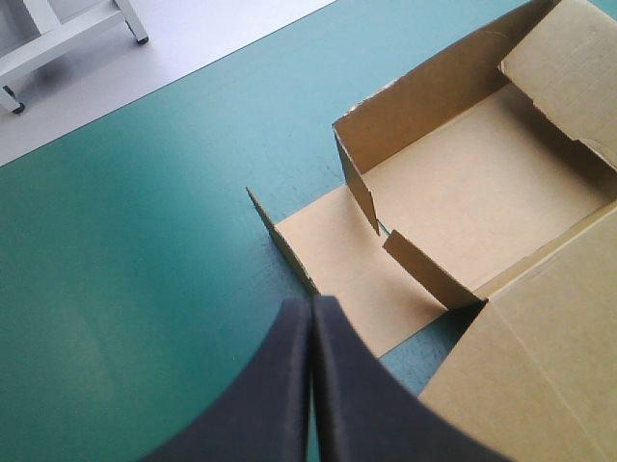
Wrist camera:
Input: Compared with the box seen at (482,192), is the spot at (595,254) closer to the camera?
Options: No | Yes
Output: Yes
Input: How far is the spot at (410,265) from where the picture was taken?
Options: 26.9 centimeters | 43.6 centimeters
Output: 43.6 centimeters
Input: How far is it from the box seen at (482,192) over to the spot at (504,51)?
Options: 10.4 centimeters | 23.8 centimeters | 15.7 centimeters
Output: 15.7 centimeters
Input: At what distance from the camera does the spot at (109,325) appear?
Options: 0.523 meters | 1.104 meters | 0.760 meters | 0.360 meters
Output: 0.523 meters
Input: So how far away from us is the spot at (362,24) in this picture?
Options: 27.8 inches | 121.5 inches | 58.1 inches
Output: 27.8 inches
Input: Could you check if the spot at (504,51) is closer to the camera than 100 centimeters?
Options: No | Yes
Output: Yes
